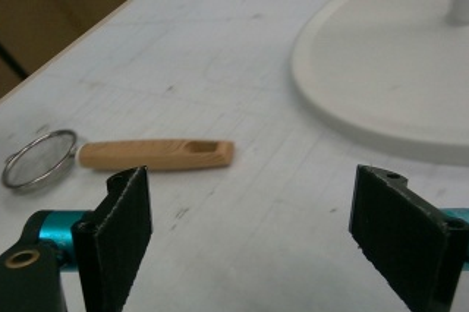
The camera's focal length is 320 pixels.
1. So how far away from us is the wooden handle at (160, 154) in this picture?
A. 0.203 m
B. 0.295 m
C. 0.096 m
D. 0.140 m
A
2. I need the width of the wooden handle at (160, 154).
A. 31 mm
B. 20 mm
B
